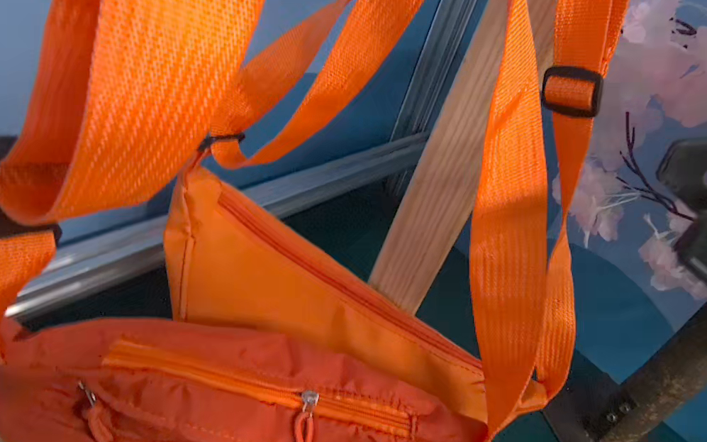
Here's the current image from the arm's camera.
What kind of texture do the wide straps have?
Ribbed woven webbing

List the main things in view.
Orange bags with straps, wooden plank, metal frame, pink blossoms

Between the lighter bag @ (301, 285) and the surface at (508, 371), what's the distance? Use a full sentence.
As the crow flies, the lighter bag @ (301, 285) to the surface at (508, 371) is 17.0cm.

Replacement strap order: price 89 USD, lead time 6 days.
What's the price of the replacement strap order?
89 USD

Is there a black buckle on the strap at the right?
Yes, there is

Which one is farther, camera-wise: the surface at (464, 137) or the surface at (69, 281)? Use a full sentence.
Depth comparison of the surface at (464, 137) and the surface at (69, 281): the farther is the surface at (69, 281).

